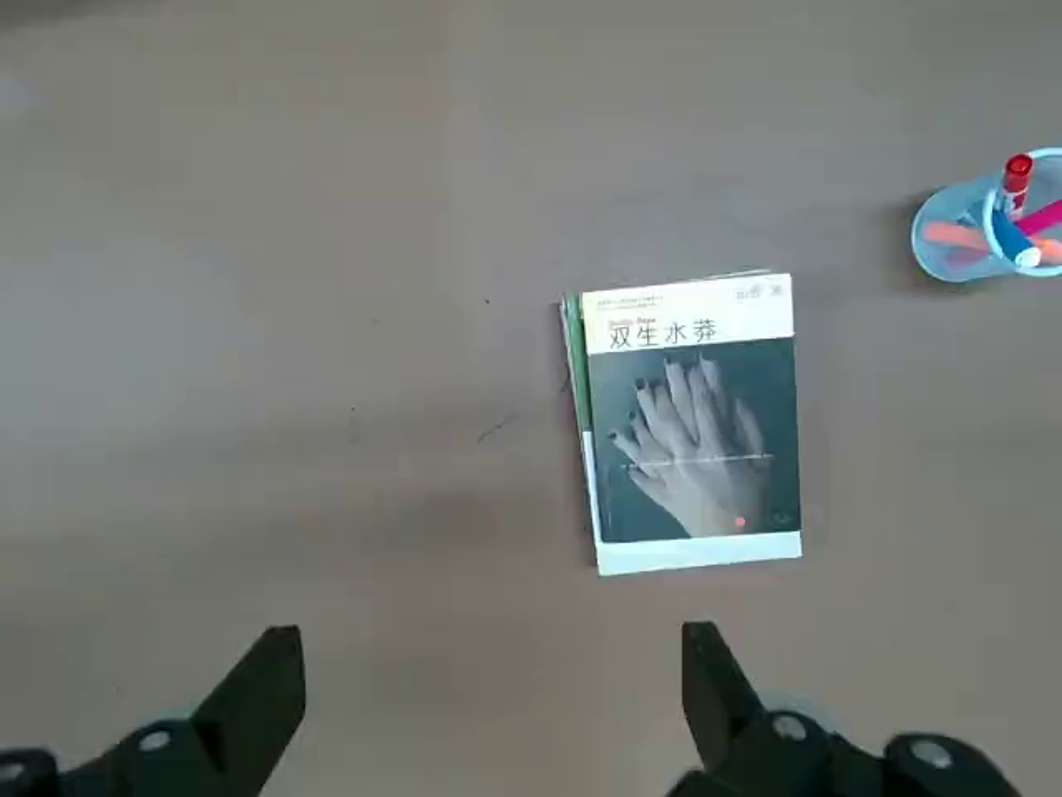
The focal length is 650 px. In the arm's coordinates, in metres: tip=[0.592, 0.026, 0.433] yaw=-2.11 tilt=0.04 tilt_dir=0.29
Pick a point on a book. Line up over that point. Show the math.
Book: pixel (707, 442)
Spot straight below the gripper: (541, 421)
Offset right in the picture ≈ 0.138 m
Offset up in the picture ≈ -0.012 m
Picture right, in the arm's axes = (cos(yaw), sin(yaw)) = (cos(-2.11), sin(-2.11)) = (-0.513, -0.858)
Picture up, in the arm's axes = (-sin(yaw), cos(yaw)) = (0.858, -0.513)
Move = offset right · picture right + offset up · picture up = 0.138 · (-0.513, -0.858) + (-0.012) · (0.858, -0.513) = (-0.081, -0.112) m
New position = tip + move = (0.592, 0.026) + (-0.081, -0.112) = (0.511, -0.086) m
Distance to move = √((-0.081)² + (-0.112)²) = 0.138 m
Lined up before the move (within 0.02 m)? 0.138 ≥ 0.02, so no
